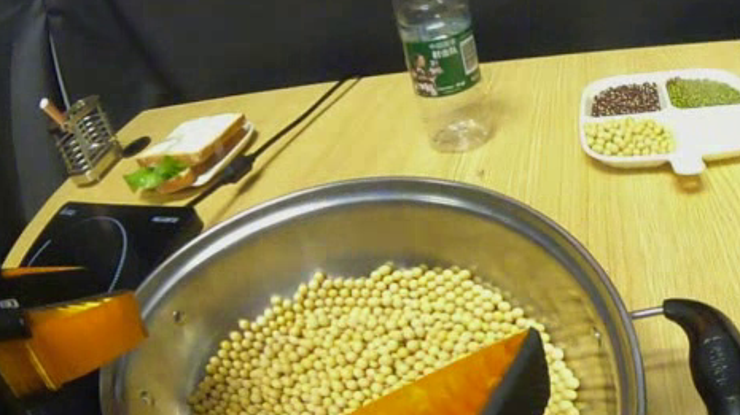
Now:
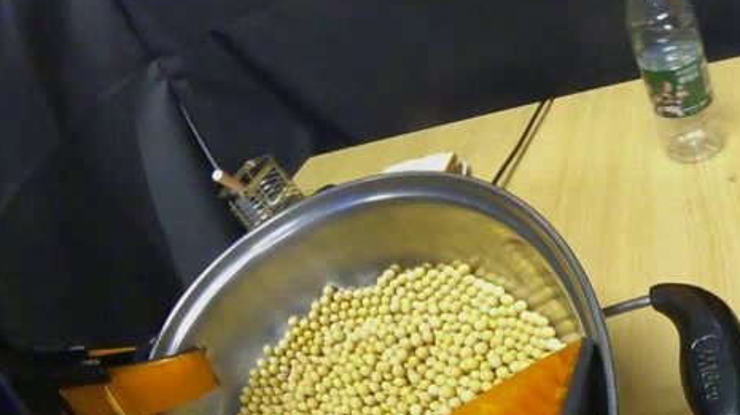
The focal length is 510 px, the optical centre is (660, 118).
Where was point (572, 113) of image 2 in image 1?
[368, 92]
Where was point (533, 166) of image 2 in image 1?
[308, 140]
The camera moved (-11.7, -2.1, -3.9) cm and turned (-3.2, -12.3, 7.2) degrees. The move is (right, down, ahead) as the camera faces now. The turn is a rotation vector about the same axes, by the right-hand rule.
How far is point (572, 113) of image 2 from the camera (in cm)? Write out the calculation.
In image 1: (368, 92)
Lens distortion: too large to triangulate
Estimated depth ≈ 63.4 cm
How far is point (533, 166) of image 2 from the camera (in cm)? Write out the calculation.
In image 1: (308, 140)
Lens distortion: too large to triangulate
Estimated depth ≈ 54.5 cm
